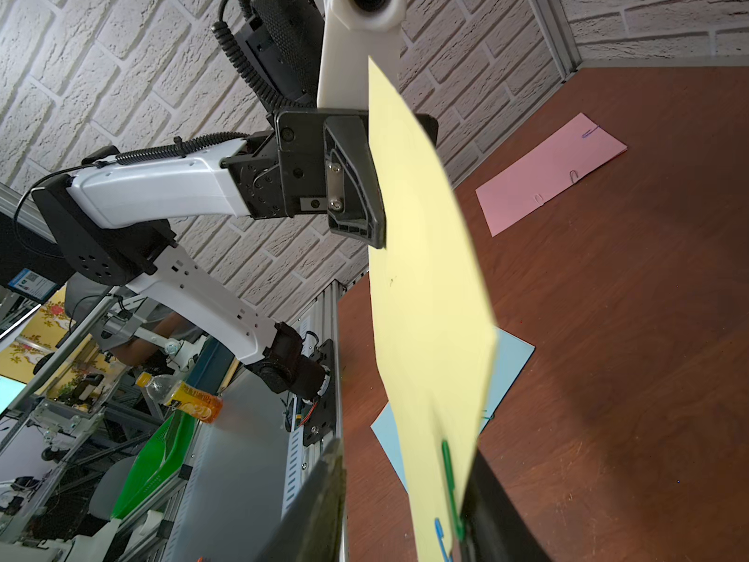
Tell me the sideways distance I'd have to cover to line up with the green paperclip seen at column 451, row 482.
0.011 m to the right
